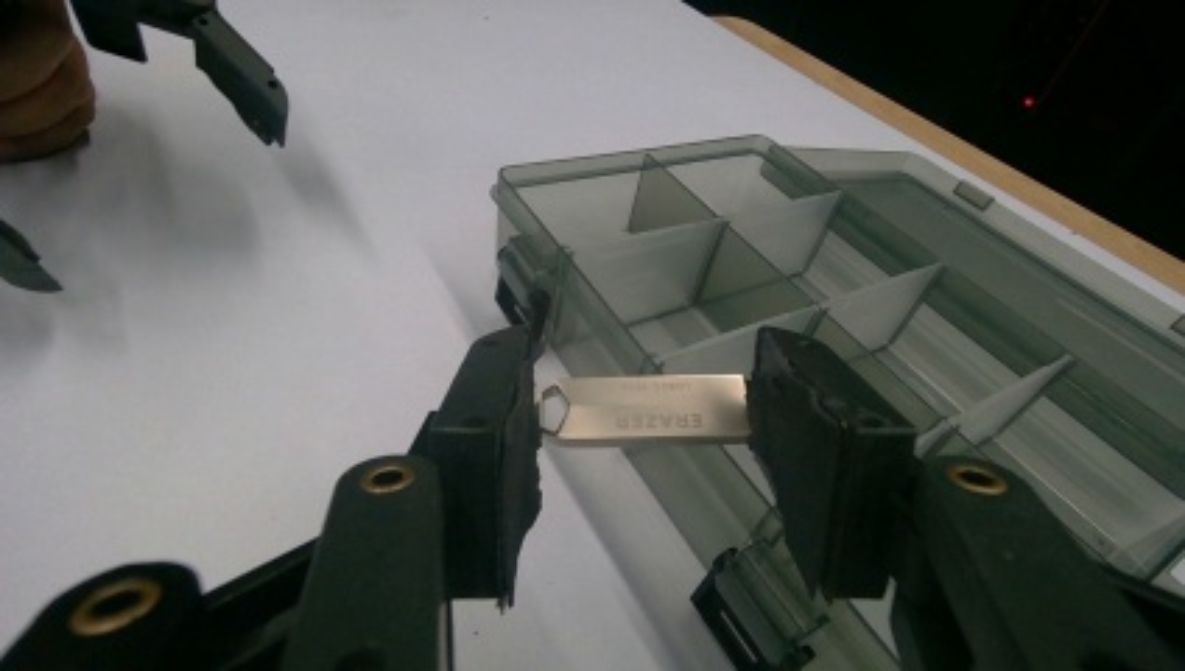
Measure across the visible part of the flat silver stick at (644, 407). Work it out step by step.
Physical span ≈ 1.1 cm
Edge pixels: (644, 375), (646, 442)
Span in pixels = √((646 − 644)² + (442 − 375)²) = 67 px
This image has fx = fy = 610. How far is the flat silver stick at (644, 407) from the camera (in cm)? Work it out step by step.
Distance from the camera = focal length × physical span / span in pixels = 610 × 1.1 / 67 = 10.0 cm
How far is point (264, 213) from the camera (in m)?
0.244
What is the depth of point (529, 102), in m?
0.357
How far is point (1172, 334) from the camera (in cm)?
27.4
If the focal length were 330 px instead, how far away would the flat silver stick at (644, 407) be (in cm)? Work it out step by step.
Distance from the camera = focal length × physical span / span in pixels = 330 × 1.1 / 67 = 5.4 cm
